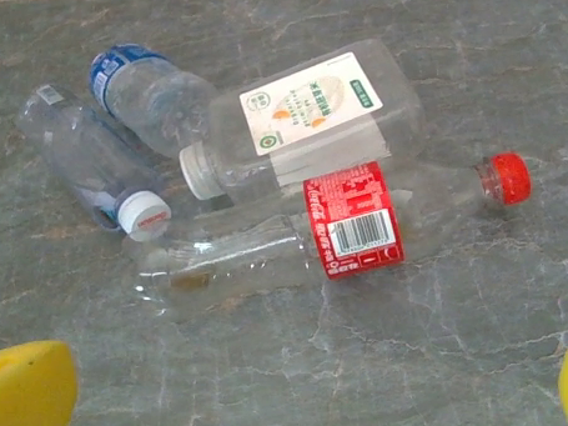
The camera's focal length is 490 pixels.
Q: If the end effector travels 16 cm straight along where it's pointed, does it stop short of the blue-capped bottle located at x=154, y=96? Return a boolean.
A: True
Q: Is the fingertip distance to the white-labelled bottle located at x=342, y=109 shorter than 54 cm? Return a boolean.
A: True
Q: Along the gripper's axis, how far is the red cap located at x=512, y=170 ahead of the jaws?
A: 18.1 cm
Q: Is the blue-capped bottle located at x=154, y=96 leftward or rightward of the gripper?
A: Left
Q: What direction, left or right, puts the gripper in line with the red cap located at x=512, y=170?
A: Right
